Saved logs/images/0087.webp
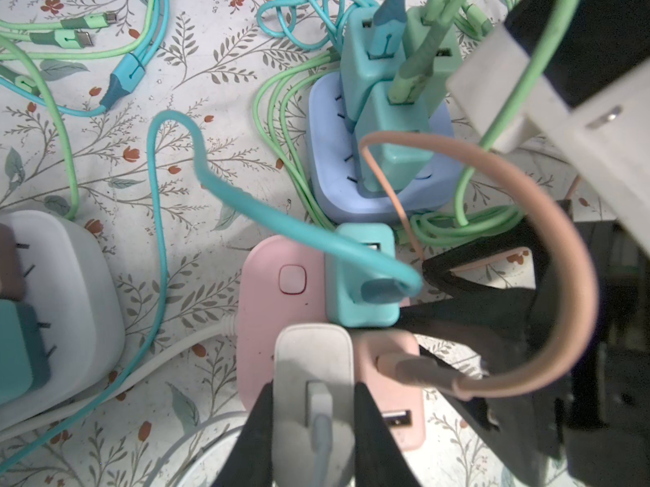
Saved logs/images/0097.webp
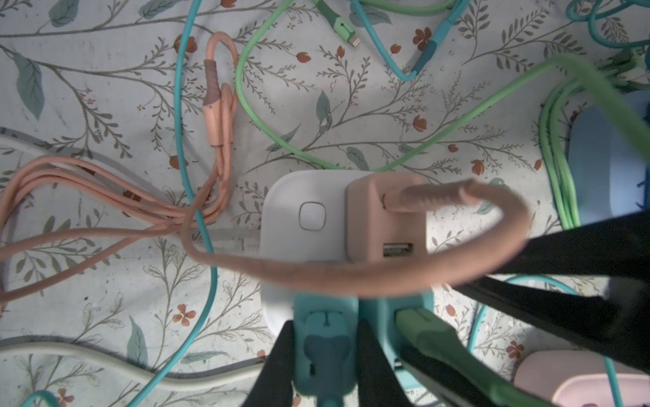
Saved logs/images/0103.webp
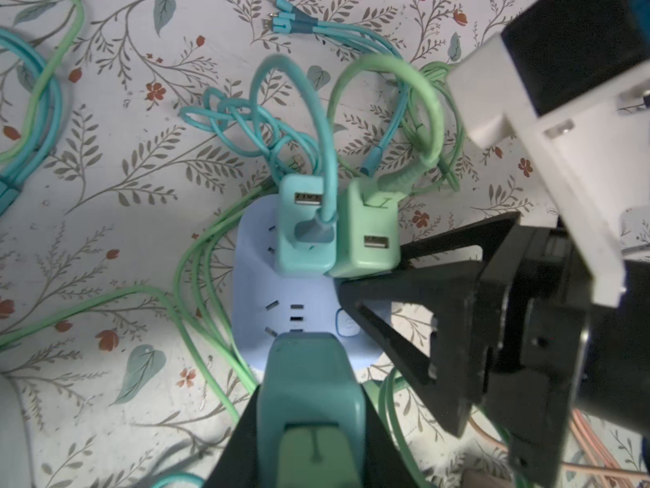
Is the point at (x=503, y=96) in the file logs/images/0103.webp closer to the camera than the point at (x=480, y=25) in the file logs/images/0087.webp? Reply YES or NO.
YES
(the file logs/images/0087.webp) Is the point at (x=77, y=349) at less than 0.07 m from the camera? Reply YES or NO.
NO
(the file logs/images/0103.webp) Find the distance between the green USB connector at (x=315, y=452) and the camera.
0.060 m
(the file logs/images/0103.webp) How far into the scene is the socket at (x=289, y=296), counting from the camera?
0.156 m
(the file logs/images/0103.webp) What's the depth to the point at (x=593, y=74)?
0.083 m
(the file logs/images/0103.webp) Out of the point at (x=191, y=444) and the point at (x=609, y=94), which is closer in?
the point at (x=609, y=94)
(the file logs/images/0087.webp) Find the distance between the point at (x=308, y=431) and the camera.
0.072 m
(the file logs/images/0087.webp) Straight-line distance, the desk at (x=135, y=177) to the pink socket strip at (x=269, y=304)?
0.130 m
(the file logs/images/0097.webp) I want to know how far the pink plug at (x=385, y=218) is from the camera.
0.090 m
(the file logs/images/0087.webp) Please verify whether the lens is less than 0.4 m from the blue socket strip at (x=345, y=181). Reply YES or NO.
YES
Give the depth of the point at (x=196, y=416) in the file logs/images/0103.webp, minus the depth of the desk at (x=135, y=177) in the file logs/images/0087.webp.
-0.024 m
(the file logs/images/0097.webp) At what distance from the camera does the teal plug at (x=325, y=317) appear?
0.084 m
